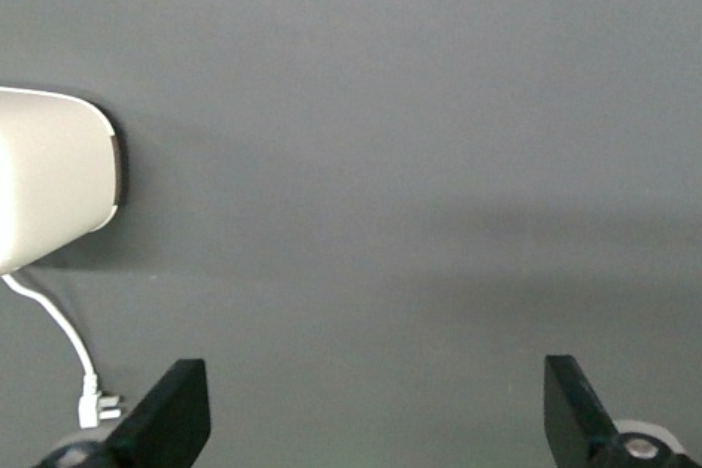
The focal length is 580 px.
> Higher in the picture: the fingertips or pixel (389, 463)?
the fingertips
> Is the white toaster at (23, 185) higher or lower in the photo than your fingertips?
higher
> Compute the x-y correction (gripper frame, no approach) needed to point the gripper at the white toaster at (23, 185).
left: 278 mm, up: 33 mm
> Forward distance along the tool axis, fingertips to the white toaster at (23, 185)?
261 mm
